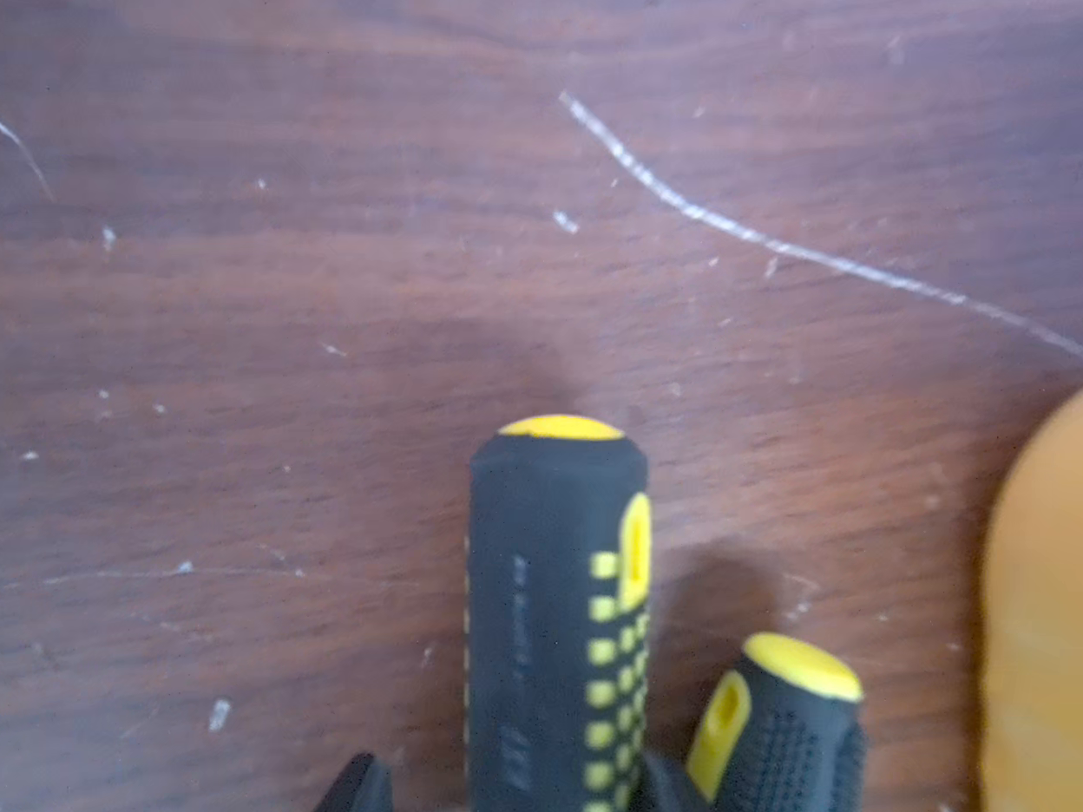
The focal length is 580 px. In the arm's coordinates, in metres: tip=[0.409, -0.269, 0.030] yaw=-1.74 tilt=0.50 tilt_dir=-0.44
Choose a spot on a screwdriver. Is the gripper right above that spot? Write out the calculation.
Screwdriver: pixel (554, 635)
Going straight down, the gripper lands at: (507, 763)
Error right in the image ~ 0.003 m
Error up in the image ~ 0.025 m
Image right, in the arm's axes = (cos(yaw), sin(yaw)) = (cos(-1.74), sin(-1.74)) = (-0.168, -0.986)
Image up, in the arm's axes = (-sin(yaw), cos(yaw)) = (0.986, -0.168)
Move = error right * image right + error up * image up = 0.003 * (-0.168, -0.986) + 0.025 * (0.986, -0.168) = (0.024, -0.007) m
New position = tip + move = (0.409, -0.269) + (0.024, -0.007) = (0.433, -0.276) m
Distance to move = sqrt(0.024**2 + (-0.007)**2) = 0.025 m
Lined up (within 0.02 m)? 0.025 >= 0.02, so no
